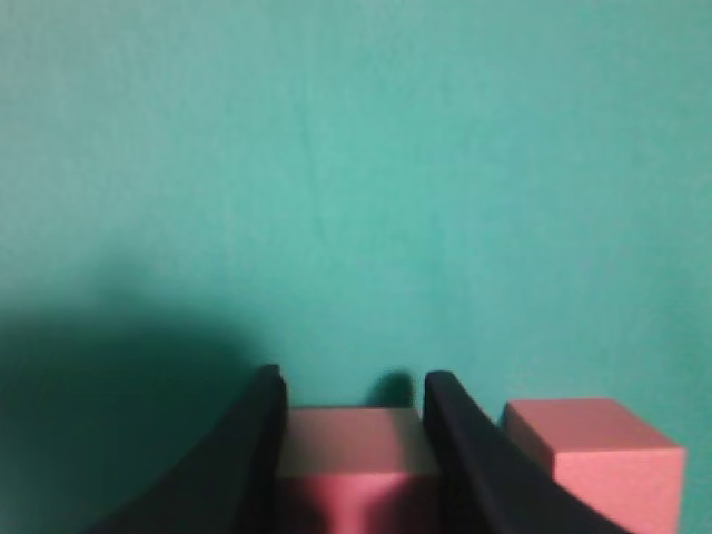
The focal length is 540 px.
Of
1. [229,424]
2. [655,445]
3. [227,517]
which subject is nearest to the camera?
[227,517]

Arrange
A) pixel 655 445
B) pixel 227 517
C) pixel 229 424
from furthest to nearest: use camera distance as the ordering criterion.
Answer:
1. pixel 655 445
2. pixel 229 424
3. pixel 227 517

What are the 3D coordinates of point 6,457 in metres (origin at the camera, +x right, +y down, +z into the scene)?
(-0.087, 0.052, 0.136)

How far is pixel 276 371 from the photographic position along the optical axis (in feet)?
0.386

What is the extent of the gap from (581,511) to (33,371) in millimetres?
125

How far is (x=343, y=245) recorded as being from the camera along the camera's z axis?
0.446 feet

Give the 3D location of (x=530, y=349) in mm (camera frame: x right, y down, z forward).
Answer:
(45, 27, 144)

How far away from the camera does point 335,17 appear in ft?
0.421

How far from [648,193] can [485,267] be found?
4.6cm

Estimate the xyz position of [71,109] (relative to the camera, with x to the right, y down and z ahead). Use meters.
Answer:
(-0.066, -0.032, 0.126)

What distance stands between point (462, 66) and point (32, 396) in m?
0.132

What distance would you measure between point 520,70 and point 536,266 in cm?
4.9

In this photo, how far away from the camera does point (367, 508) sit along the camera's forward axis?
97 mm

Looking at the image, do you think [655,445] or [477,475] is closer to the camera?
[477,475]

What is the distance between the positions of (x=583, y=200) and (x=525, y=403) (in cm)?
5.5

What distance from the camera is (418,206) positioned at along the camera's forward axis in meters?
0.136

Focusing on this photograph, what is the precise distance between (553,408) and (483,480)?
0.072 meters

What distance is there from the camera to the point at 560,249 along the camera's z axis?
14.1 cm

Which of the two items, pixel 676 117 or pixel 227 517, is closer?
pixel 227 517

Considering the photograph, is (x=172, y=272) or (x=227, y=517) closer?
(x=227, y=517)

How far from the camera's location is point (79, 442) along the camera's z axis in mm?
137

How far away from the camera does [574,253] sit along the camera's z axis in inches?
5.56

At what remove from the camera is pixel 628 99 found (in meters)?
0.137
